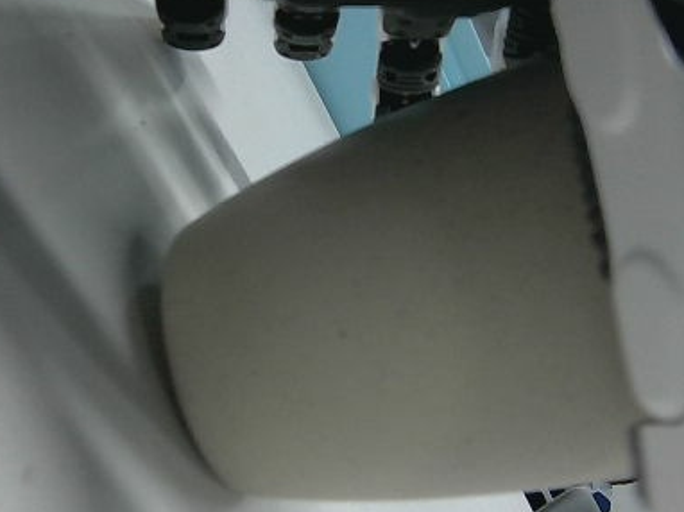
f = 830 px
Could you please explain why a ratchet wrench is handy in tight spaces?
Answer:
It can keep turning a fastener with short back-and-forth strokes, without being lifted off and repositioned.
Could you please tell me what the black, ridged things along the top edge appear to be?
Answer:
Robot gripper fingers
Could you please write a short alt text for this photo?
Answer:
Close-up of a plain, rounded beige-grey object beside a robotic gripper.
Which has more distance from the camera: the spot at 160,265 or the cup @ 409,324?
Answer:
the spot at 160,265
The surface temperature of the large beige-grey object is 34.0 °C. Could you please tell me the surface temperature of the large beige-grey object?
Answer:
Its surface temperature is 34.0 °C.
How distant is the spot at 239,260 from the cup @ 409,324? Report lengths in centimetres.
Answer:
approx. 3.1 cm
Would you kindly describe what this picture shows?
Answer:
A smooth, beige-grey, cup-like object fills much of a close-up view, with black gripper parts above it, a white part on the right and a glossy pale surface on the left.
